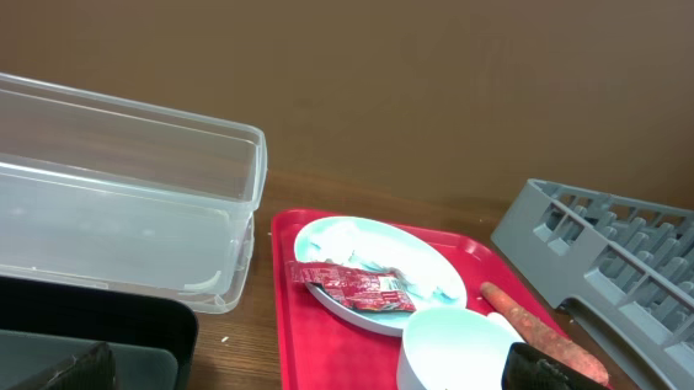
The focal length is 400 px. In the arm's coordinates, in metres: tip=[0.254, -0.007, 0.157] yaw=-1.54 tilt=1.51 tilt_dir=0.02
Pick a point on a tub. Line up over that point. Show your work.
Tub: pixel (91, 185)
Going straight down, the gripper lands: below the picture
Offset right in the picture ~ -0.134 m
Offset up in the picture ~ 0.174 m
Picture right, in the arm's axes = (cos(yaw), sin(yaw)) = (cos(-1.54), sin(-1.54)) = (0.031, -1.000)
Picture up, in the arm's axes = (-sin(yaw), cos(yaw)) = (1.000, 0.031)
Move = offset right * picture right + offset up * picture up = -0.134 * (0.031, -1.000) + 0.174 * (1.000, 0.031) = (0.170, 0.139) m
New position = tip + move = (0.254, -0.007) + (0.170, 0.139) = (0.424, 0.132) m
Distance to move = sqrt(0.170**2 + 0.139**2) = 0.220 m
Lined up to begin with (within 0.02 m)? 0.220 >= 0.02, so no
